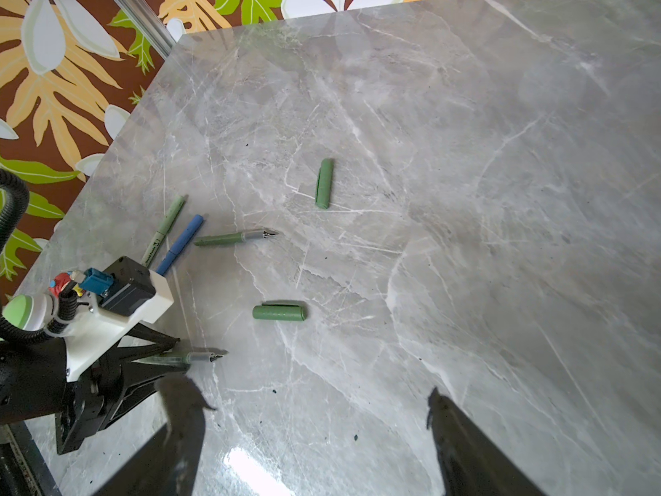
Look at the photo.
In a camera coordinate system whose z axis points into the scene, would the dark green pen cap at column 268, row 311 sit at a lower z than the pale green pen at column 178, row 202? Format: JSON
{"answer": "yes"}
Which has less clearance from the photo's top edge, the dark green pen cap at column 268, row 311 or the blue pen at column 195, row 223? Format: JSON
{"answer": "the blue pen"}
